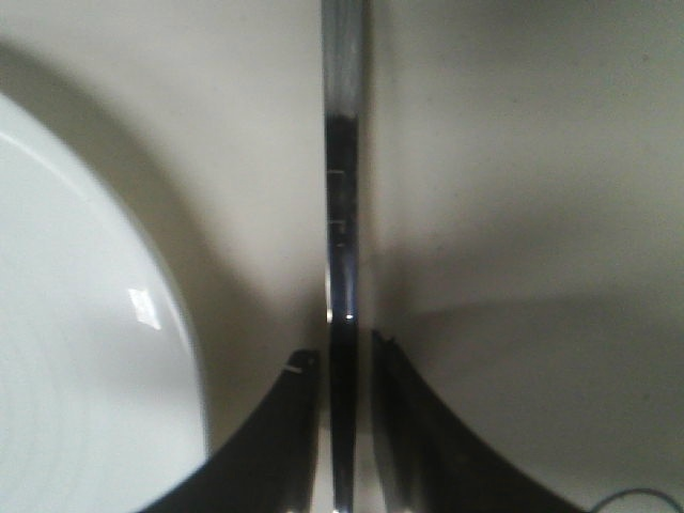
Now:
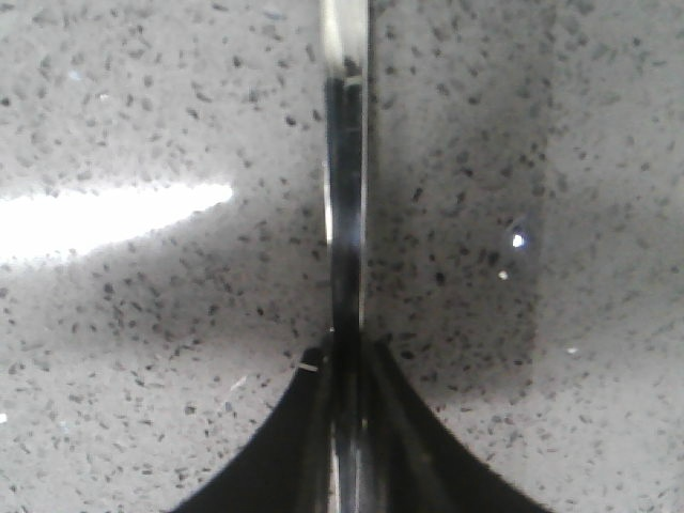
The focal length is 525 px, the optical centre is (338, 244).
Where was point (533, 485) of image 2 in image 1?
out of view
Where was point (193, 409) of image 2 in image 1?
out of view
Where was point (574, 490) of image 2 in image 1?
out of view
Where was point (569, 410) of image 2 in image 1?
out of view
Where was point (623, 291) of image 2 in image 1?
out of view
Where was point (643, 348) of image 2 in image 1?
out of view
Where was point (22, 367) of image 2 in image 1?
out of view
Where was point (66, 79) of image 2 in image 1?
out of view
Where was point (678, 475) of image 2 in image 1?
out of view
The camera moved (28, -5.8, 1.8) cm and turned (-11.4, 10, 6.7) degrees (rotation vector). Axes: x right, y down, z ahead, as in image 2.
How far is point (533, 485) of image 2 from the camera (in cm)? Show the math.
In image 1: out of view, so can't triangulate
Estimated depth ≈ 14.2 cm
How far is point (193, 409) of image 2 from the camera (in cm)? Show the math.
In image 1: out of view, so can't triangulate
Estimated depth ≈ 12.6 cm
